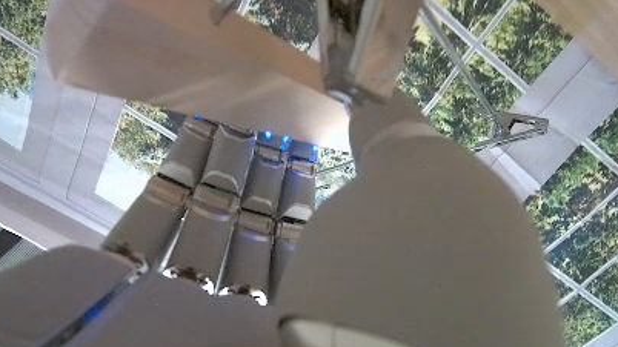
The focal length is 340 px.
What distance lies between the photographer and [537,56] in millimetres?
579

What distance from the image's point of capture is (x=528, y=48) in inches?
22.58

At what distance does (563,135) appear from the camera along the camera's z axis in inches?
24.82

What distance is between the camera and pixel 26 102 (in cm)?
61.3

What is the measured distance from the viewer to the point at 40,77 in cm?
59.6

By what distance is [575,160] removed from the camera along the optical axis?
2.129 feet

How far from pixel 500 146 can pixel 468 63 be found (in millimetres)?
155

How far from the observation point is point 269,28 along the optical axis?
557mm

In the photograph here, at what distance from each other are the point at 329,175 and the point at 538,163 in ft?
1.229

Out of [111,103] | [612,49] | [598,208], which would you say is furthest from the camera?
[598,208]

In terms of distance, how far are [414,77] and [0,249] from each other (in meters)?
1.652

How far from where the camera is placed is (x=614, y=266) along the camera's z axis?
2.402ft

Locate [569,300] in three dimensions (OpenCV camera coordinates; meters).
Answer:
(0.569, 0.261, 0.764)

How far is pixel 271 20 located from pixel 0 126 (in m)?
0.555

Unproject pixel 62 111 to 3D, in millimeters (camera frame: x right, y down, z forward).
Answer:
(-457, -105, 618)

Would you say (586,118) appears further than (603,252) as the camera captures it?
No

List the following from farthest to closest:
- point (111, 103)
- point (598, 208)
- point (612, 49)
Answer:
point (598, 208), point (111, 103), point (612, 49)

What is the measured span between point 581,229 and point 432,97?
0.411m

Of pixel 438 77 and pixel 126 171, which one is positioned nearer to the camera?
pixel 438 77

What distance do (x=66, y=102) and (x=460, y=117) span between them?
0.698 metres

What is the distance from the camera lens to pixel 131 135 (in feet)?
2.073

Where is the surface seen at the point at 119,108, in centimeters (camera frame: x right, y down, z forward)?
(-34.6, -10.8, 61.4)

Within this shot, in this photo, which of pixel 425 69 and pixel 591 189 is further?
pixel 591 189
